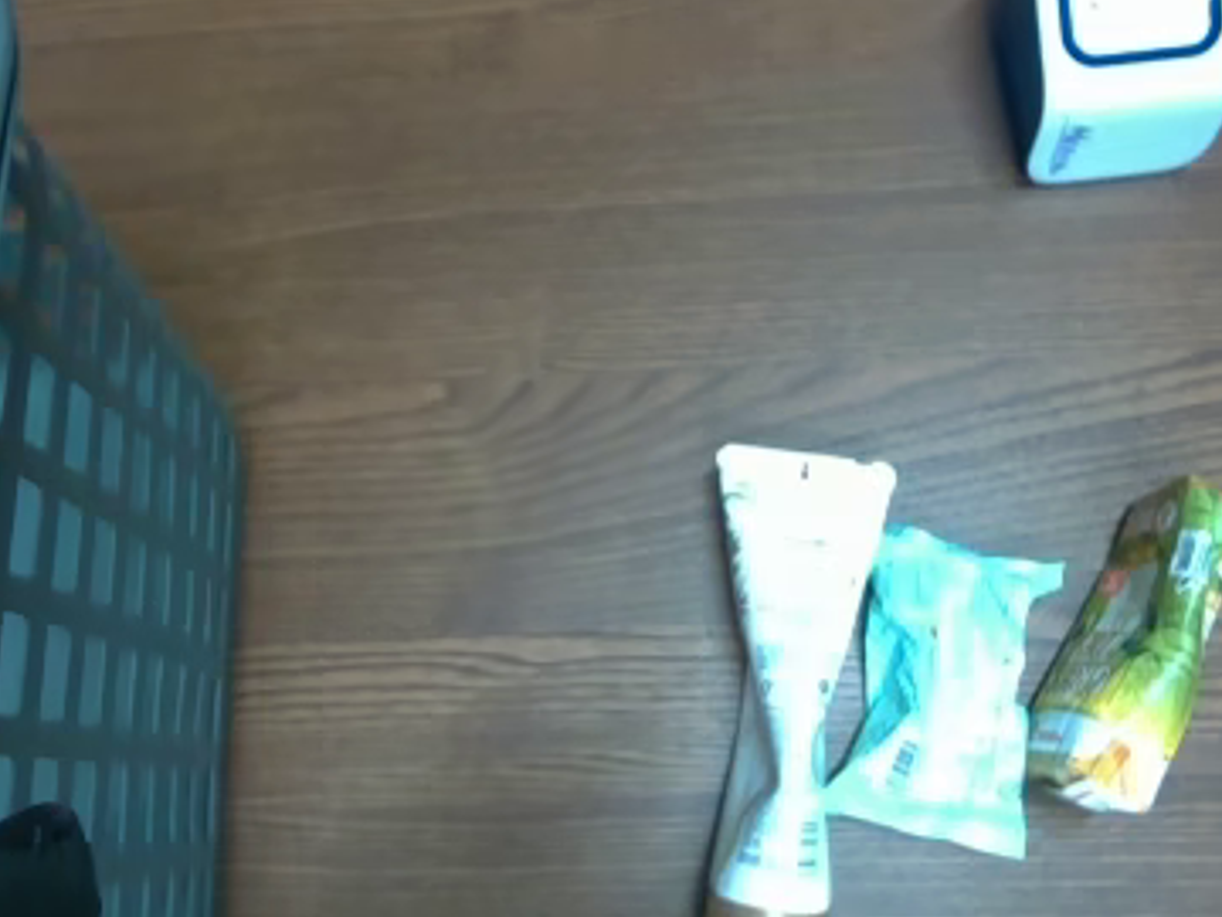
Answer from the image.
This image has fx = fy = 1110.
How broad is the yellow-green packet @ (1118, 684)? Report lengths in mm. approximately 55 mm
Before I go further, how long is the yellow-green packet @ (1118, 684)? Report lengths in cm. approximately 13.6 cm
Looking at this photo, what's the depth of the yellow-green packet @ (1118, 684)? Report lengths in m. approximately 0.423 m
